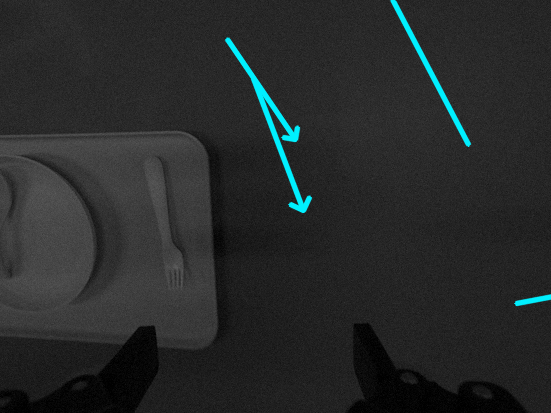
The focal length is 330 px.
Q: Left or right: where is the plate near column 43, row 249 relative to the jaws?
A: Left.
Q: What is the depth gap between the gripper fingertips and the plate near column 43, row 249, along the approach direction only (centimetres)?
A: 25.9 centimetres.
